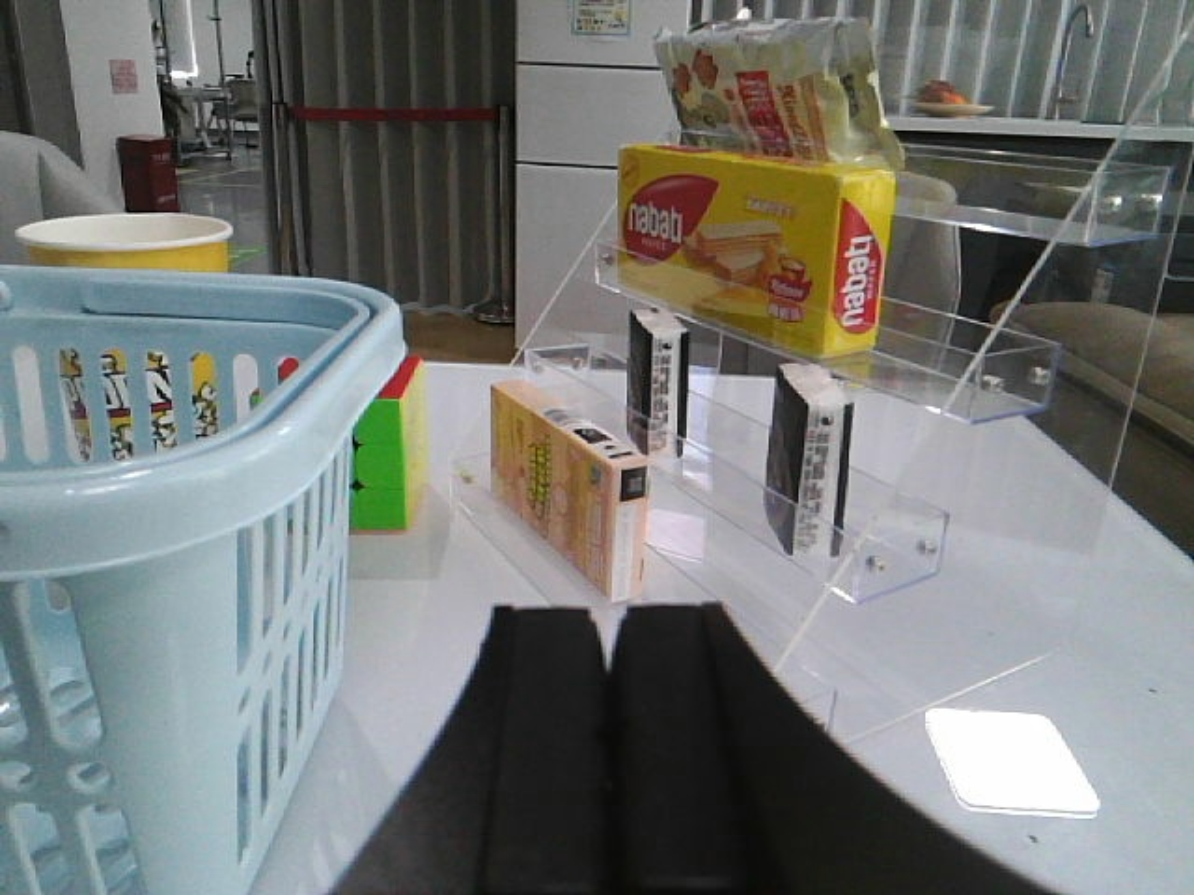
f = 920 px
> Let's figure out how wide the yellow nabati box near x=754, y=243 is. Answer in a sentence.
The estimated width of the yellow nabati box near x=754, y=243 is 9.2 centimetres.
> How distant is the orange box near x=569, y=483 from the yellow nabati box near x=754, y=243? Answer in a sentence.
The distance from the yellow nabati box near x=754, y=243 to the orange box near x=569, y=483 is 16.6 centimetres.
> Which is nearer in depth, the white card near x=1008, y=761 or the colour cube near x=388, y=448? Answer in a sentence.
In this photo, of the white card near x=1008, y=761 and the colour cube near x=388, y=448, the one closer to the camera is the white card.
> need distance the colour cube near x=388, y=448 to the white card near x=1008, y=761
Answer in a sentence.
The actual distance between the colour cube near x=388, y=448 and the white card near x=1008, y=761 is close to 36.8 centimetres.
